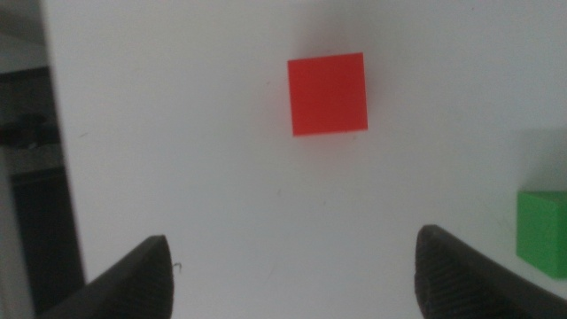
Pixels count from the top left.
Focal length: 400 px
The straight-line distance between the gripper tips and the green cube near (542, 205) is 23.1 cm.
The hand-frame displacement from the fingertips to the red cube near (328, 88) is 2.4 cm to the right, 2.5 cm up and 14.5 cm forward.
